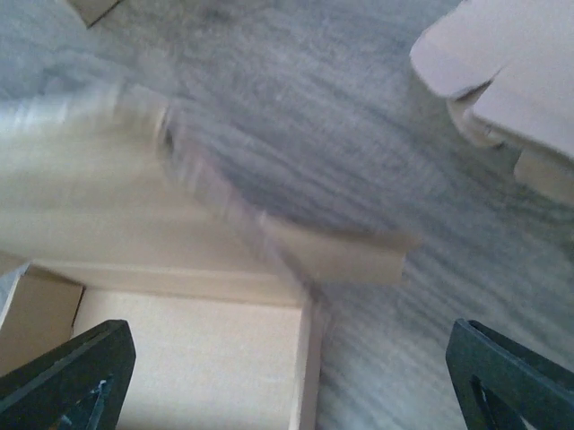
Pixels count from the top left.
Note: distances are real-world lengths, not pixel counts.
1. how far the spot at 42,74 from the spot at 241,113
It's about 24 cm.
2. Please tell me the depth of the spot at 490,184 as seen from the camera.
It's 22 cm away.
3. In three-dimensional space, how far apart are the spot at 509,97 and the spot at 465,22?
7 cm or so.
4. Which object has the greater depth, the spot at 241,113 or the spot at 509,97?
the spot at 241,113
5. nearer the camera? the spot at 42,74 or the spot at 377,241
The spot at 377,241, by the look of it.
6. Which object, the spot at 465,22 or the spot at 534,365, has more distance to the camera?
Probably the spot at 465,22.
